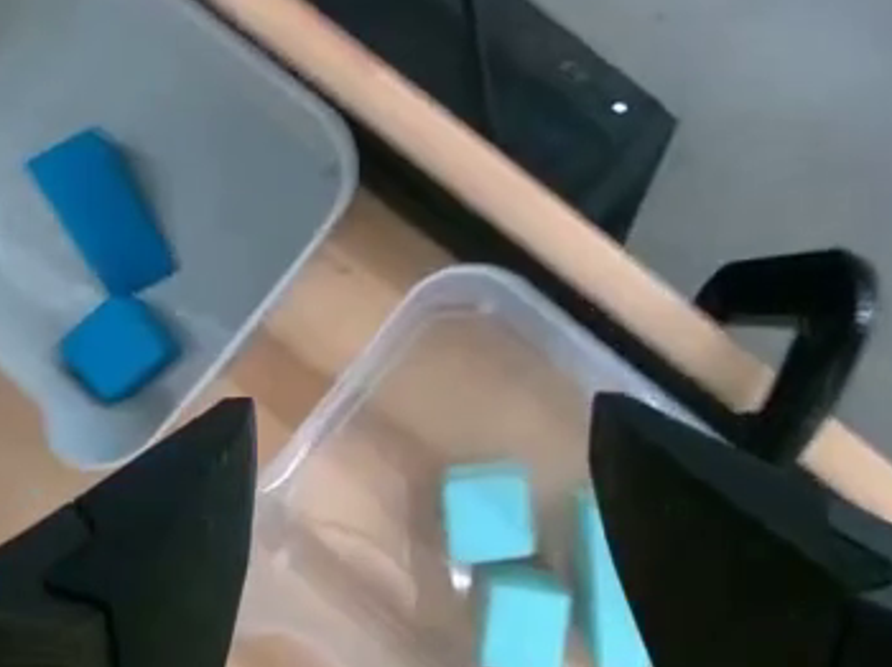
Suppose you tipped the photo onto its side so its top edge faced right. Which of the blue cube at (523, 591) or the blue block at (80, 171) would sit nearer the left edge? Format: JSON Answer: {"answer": "the blue cube"}
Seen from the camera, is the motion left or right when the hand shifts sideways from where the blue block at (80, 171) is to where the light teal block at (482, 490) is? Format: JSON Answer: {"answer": "right"}
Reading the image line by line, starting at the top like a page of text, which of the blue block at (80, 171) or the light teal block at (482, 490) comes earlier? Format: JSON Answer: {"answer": "the blue block"}
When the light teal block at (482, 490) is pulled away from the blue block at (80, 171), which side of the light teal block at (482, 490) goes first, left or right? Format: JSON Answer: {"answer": "right"}
